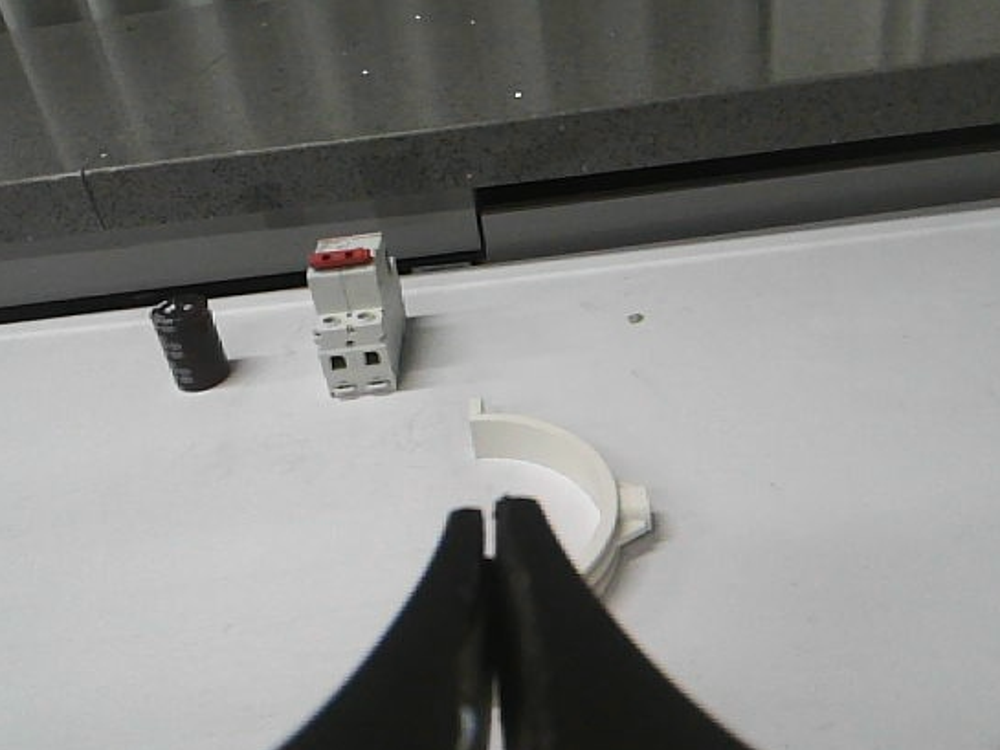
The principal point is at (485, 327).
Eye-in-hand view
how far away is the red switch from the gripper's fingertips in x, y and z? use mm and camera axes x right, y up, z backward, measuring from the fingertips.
(-73, 67, -339)
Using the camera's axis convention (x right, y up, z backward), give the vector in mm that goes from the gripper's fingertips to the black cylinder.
(-162, 35, -362)
